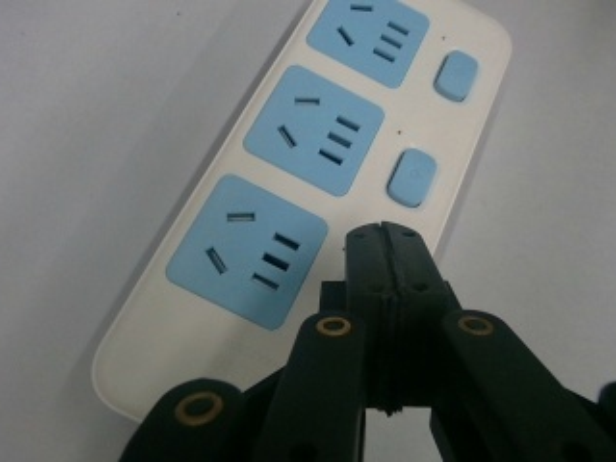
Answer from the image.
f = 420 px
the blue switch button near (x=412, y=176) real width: 1.1 cm.
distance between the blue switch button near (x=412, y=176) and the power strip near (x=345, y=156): 2.2 cm.
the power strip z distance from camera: 12.9 cm.
